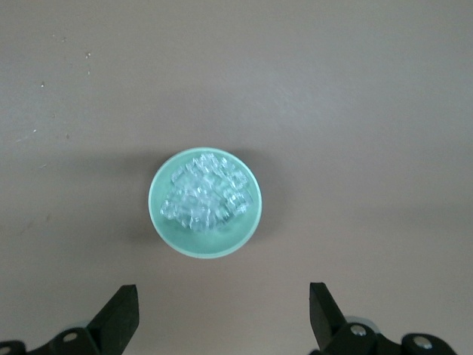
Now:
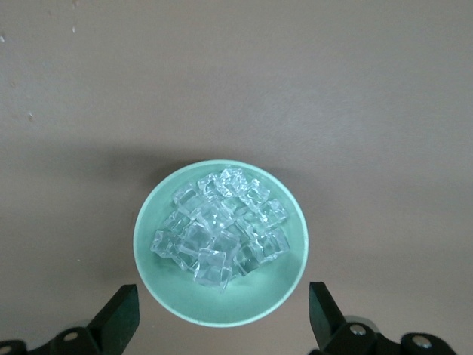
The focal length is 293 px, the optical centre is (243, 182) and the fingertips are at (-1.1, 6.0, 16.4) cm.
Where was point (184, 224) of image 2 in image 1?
[180, 195]
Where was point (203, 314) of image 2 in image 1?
[200, 250]
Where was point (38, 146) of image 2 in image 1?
[75, 156]
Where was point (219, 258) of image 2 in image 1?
[206, 213]
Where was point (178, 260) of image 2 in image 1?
[180, 219]
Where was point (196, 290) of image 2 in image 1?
[195, 236]
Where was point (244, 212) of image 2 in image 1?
[219, 182]
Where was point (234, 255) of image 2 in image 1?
[216, 211]
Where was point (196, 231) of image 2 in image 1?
[189, 198]
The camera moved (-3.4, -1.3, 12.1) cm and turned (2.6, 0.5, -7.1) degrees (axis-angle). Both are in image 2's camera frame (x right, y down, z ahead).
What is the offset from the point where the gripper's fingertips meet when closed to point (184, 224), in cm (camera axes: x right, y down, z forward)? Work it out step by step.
Same point in image 1: (180, 195)
Lens distortion: small
With the camera's turn undone = (180, 195) rotated by (-2.6, -0.5, 7.1) degrees = (175, 200)
Disparity in y = 200 − 224 = -24 px
Pixels from centre = 200 − 182 = 18 px
Depth = (focal length × move down − pixels from centre × move ahead) / disparity = (293 × (-1.3) − 18 × 12.1) / (-24) = (-380.9 − 217.8) / (-24) = -598.7 / (-24) = 24.9 cm
Right of the camera = (x − centre x) × depth / focal length = (184 − 243) × 24.9 / 293 = -5.0 cm
Down from the camera = (y − centre y) × depth / focal length = (224 − 182) × 24.9 / 293 = 3.6 cm
From the fingertips = (right, down, depth) − fingertips = (-5.0, 3.6, 24.9) − (-1.1, 6.0, 16.4) = (-3.9, -2.4, 8.5) cm
Between the fingers? no
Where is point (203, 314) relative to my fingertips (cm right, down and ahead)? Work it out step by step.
Same point in image 1: (200, 250)
Lens distortion: small
With the camera's turn undone = (200, 250) rotated by (-2.6, -0.5, 7.1) degrees = (188, 258)
Disparity in y = 258 − 314 = -56 px
Pixels from centre = 258 − 182 = 76 px
Depth = (focal length × move down − pixels from centre × move ahead) / disparity = (293 × (-1.3) − 76 × 12.1) / (-56) = (-380.9 − 919.6) / (-56) = -1300.5 / (-56) = 23.2 cm
Right of the camera = (x − centre x) × depth / focal length = (203 − 243) × 23.2 / 293 = -3.2 cm
Down from the camera = (y − centre y) × depth / focal length = (314 − 182) × 23.2 / 293 = 10.5 cm
From the fingertips = (right, down, depth) − fingertips = (-3.2, 10.5, 23.2) − (-1.1, 6.0, 16.4) = (-2.1, 4.5, 6.8) cm
Between the fingers? no
